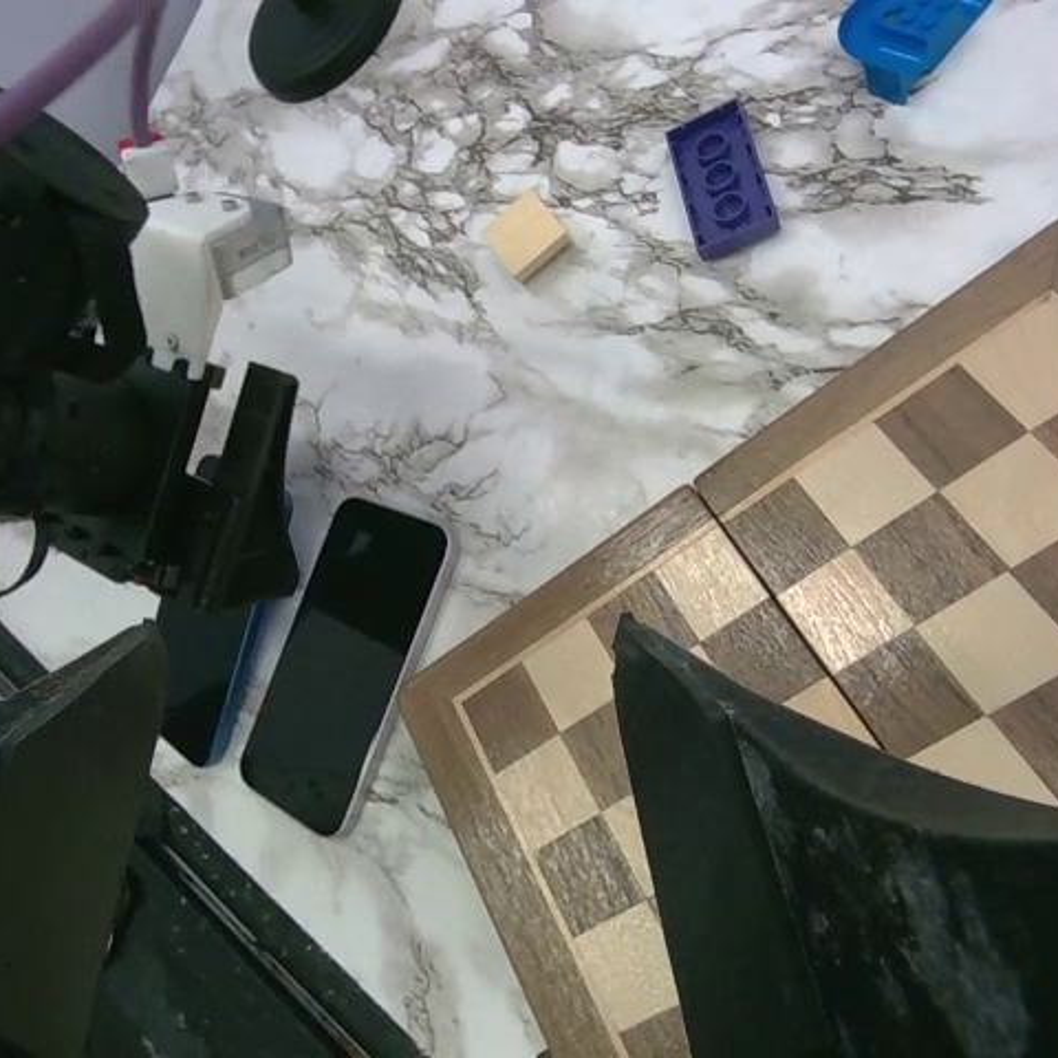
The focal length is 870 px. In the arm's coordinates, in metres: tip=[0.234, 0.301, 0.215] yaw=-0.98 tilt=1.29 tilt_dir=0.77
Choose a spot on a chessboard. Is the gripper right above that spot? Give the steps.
Chessboard: pixel (898, 563)
Where the gripper would land: (704, 759)
Error right in the image ≈ 0.074 m
Error up in the image ≈ 0.051 m
Image right, in the arm's axes = (cos(yaw), sin(yaw)) = (cos(-0.98), sin(-0.98)) = (0.557, -0.830)
Image up, in the arm's axes = (-sin(yaw), cos(yaw)) = (0.830, 0.557)
Move = error right × image right + error up × image up = 0.074 × (0.557, -0.830) + 0.051 × (0.830, 0.557) = (0.084, -0.033) m
Goal = tip + move = (0.234, 0.301) + (0.084, -0.033) = (0.318, 0.268) m
Distance to move = √(0.084² + (-0.033)²) = 0.090 m
Lined up (within 0.02 m)? 0.090 ≥ 0.02, so no
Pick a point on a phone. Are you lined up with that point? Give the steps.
Phone: pixel (369, 600)
Where the gripper would land: (704, 759)
Error right in the image ≈ -0.137 m
Error up in the image ≈ 0.078 m
Image right, in the arm's axes = (cos(yaw), sin(yaw)) = (cos(-0.98), sin(-0.98)) = (0.557, -0.830)
Image up, in the arm's axes = (-sin(yaw), cos(yaw)) = (0.830, 0.557)
Move = error right × image right + error up × image up = -0.137 × (0.557, -0.830) + 0.078 × (0.830, 0.557) = (-0.012, 0.157) m
Goal = tip + move = (0.234, 0.301) + (-0.012, 0.157) = (0.222, 0.458) m
Distance to move = √((-0.012)² + 0.157²) = 0.157 m
Lined up (within 0.02 m)? 0.157 ≥ 0.02, so no
